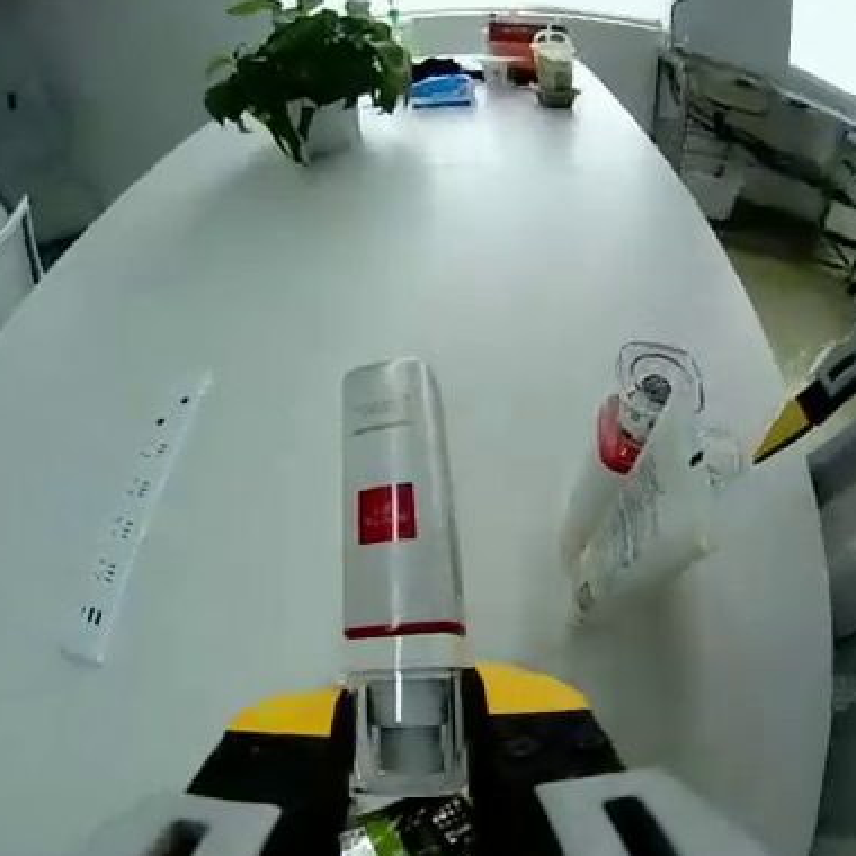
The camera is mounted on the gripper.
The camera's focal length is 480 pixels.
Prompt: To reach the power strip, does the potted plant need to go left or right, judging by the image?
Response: Left

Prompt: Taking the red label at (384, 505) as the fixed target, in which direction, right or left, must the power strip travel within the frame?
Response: Right

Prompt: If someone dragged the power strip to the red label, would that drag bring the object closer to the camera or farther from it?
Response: Closer

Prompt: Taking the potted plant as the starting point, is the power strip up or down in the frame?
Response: Down

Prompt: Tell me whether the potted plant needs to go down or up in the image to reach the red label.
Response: Down

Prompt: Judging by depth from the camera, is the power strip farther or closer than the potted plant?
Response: Closer

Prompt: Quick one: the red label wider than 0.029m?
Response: No

